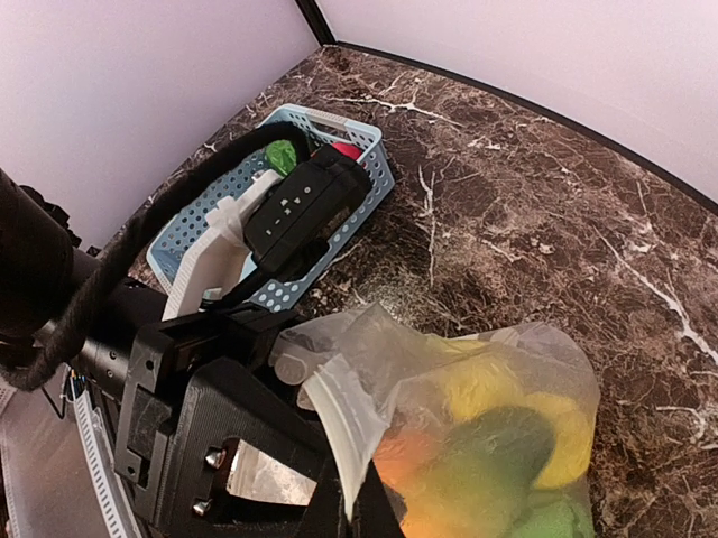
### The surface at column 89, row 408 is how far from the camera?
That's 501 millimeters.

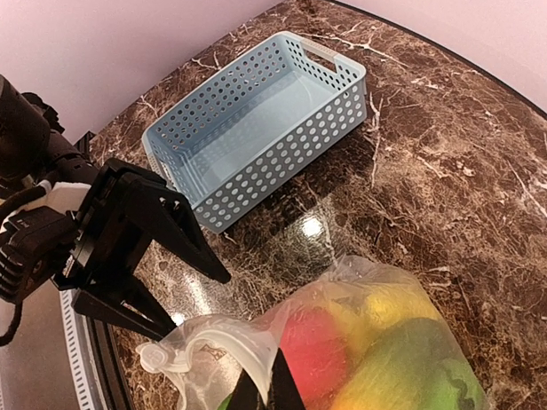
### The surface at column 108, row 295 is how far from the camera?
That's 176 millimeters.

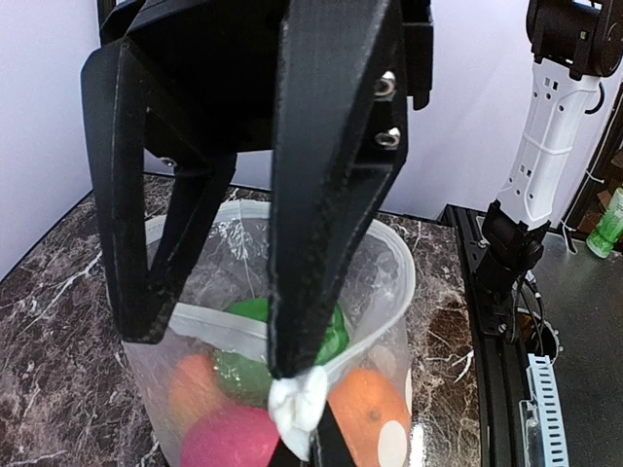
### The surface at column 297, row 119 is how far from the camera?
That's 53 millimeters.

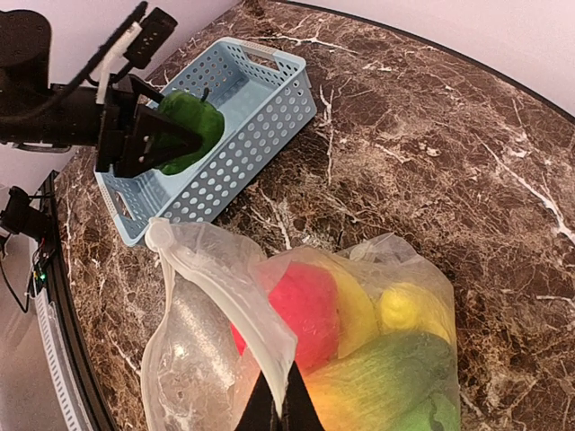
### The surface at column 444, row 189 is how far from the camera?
That's 292 millimeters.

